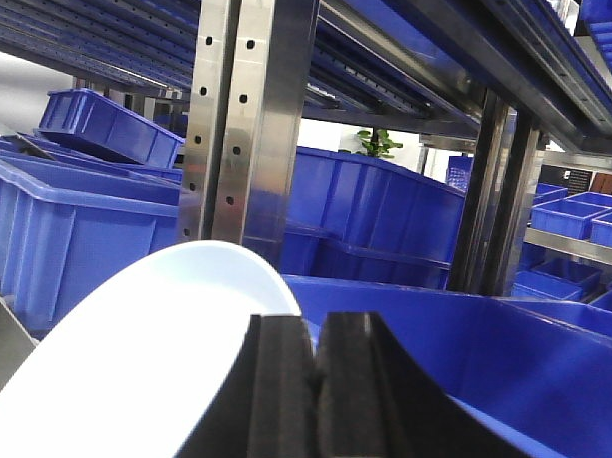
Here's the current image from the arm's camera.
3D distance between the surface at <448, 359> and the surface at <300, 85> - 0.46 meters
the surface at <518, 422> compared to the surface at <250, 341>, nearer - the surface at <250, 341>
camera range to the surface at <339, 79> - 0.96 meters
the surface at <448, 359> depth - 0.73 meters
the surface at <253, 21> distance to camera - 0.46 meters
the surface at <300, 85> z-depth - 0.49 meters
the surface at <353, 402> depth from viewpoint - 0.08 meters
